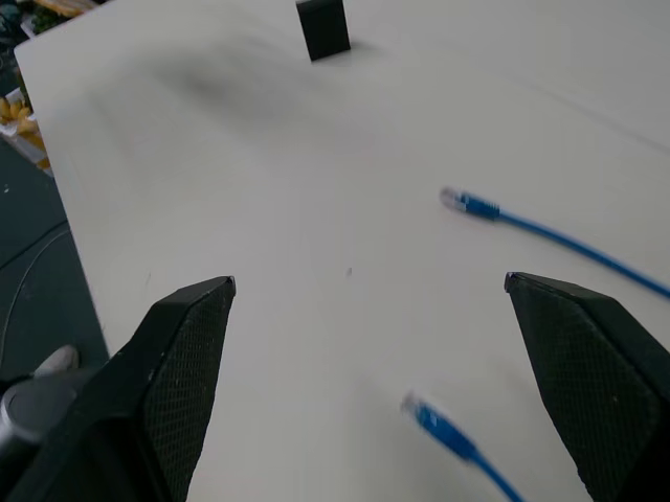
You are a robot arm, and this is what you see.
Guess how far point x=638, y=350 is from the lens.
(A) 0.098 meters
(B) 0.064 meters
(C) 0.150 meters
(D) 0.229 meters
(B)
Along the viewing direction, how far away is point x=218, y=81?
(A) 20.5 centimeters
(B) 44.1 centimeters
(B)
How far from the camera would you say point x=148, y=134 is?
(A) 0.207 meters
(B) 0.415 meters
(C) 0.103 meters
(B)
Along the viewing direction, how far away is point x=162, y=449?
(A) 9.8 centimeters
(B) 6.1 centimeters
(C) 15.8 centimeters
(B)
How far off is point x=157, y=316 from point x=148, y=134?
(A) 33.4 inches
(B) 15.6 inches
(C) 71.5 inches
(B)
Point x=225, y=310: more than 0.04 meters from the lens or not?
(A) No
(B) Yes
(B)
